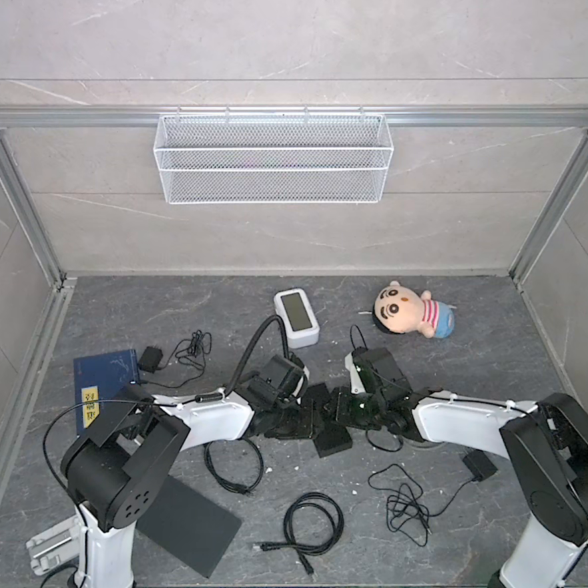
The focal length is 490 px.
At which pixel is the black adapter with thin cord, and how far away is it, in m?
(193, 352), 1.073 m
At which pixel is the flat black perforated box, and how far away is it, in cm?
(190, 525), 84.3 cm
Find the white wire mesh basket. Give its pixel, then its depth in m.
(194, 165), 0.904 m
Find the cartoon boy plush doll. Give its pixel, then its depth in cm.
(397, 309), 105.7 cm
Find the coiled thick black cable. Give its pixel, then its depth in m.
(313, 498), 0.872 m
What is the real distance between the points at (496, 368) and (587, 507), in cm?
62.0
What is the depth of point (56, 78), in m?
0.904
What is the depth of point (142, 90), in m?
0.914
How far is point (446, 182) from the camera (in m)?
1.077
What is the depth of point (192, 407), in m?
0.583
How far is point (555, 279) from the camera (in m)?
1.149
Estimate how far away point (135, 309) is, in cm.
116.8
